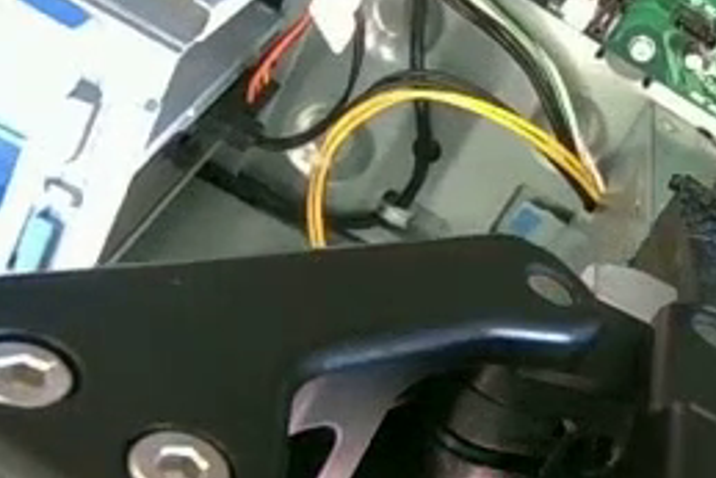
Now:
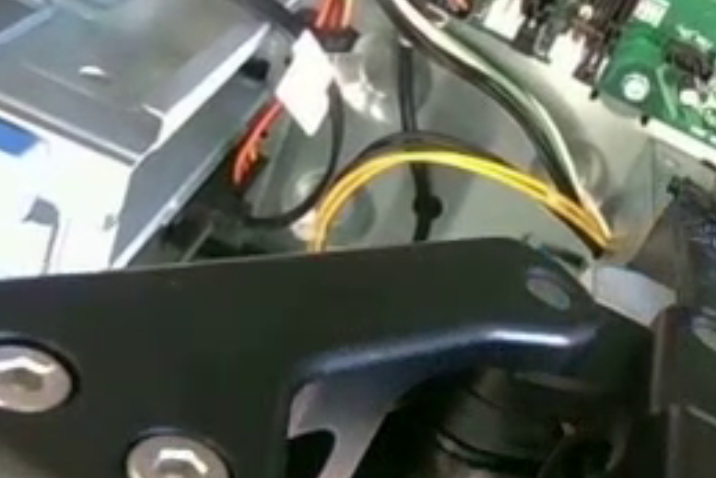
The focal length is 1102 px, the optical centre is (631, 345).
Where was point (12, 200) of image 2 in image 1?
[61, 73]
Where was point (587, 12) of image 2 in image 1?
out of view
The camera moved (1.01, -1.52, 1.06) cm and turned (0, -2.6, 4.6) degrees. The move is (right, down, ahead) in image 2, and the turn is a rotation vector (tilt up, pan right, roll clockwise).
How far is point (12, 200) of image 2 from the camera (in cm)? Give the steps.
Match in image 1: (61, 73)
Lens distortion: too large to triangulate
Depth by eye ≈ 18.1 cm
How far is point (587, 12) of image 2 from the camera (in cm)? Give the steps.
Match in image 1: out of view, so can't triangulate
Depth by eye ≈ 31.0 cm
